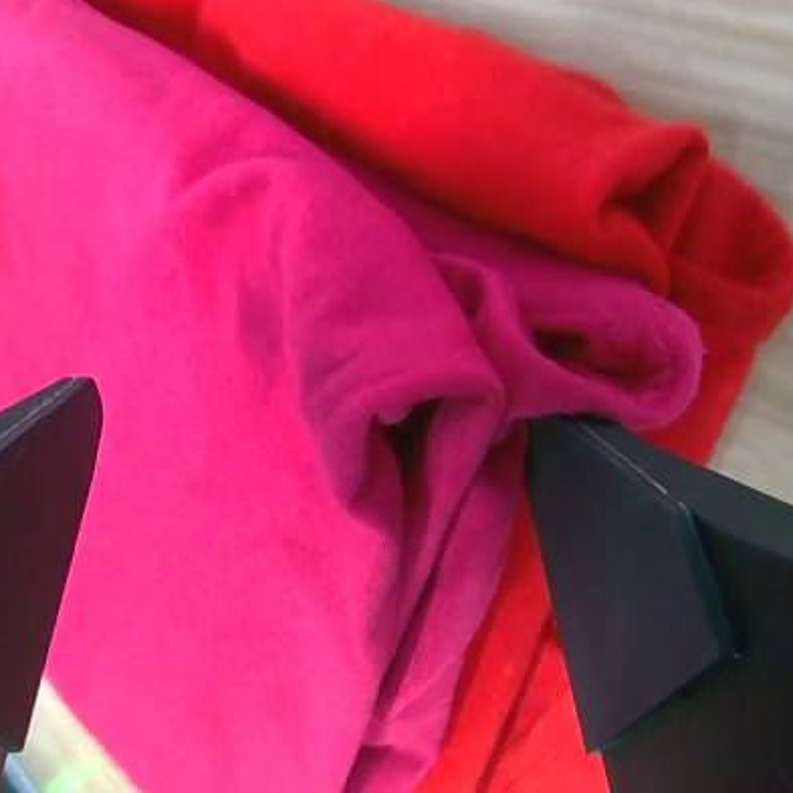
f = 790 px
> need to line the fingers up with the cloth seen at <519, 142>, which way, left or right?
right
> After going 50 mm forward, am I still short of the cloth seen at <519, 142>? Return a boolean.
false
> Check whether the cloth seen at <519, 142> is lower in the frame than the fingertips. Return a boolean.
false
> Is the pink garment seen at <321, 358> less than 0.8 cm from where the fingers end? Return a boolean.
false
